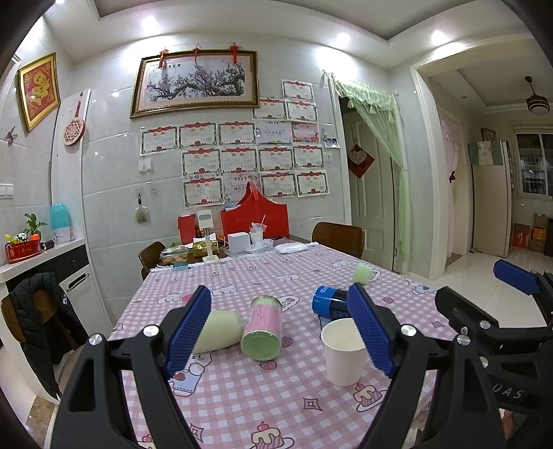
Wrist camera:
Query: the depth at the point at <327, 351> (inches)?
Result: 9.3 in
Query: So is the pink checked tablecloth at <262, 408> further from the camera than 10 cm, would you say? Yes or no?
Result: yes
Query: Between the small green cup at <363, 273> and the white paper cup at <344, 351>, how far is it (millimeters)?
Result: 375 mm
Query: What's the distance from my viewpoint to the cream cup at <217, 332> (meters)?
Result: 0.332 m
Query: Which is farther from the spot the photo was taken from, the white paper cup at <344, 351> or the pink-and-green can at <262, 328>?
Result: the pink-and-green can
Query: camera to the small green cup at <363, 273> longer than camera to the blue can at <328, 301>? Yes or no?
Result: yes
